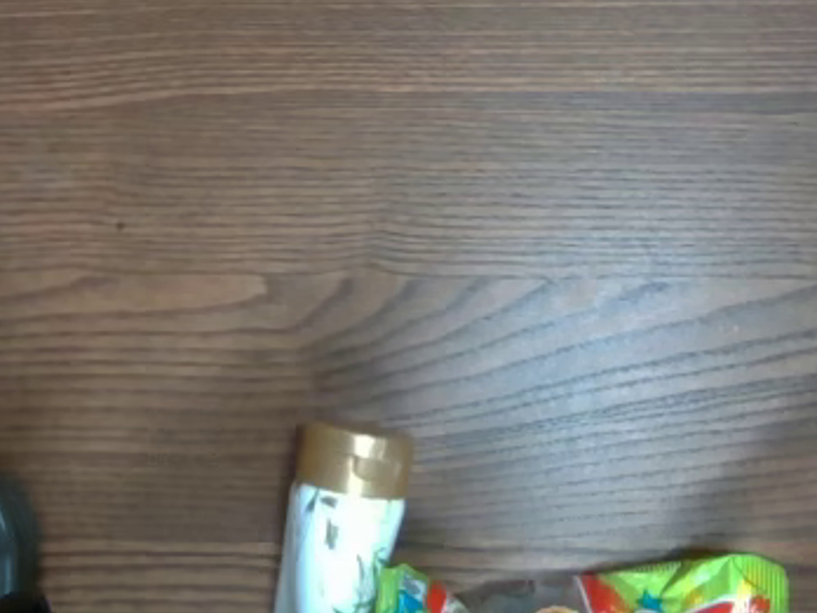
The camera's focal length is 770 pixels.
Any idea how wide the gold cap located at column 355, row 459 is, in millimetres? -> About 26 millimetres.
